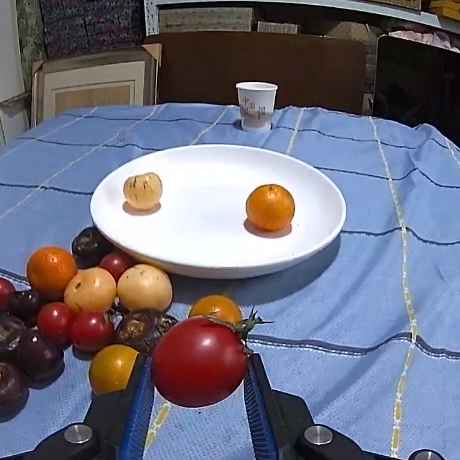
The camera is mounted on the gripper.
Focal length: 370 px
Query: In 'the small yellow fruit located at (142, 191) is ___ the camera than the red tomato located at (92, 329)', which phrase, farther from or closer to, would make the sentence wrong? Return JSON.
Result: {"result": "closer to"}
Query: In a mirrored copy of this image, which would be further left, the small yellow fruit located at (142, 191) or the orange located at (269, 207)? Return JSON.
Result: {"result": "the orange"}
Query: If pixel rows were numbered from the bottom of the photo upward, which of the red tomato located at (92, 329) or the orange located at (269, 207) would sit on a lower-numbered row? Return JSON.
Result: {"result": "the red tomato"}
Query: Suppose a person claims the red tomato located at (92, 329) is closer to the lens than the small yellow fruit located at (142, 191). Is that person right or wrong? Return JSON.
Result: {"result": "right"}
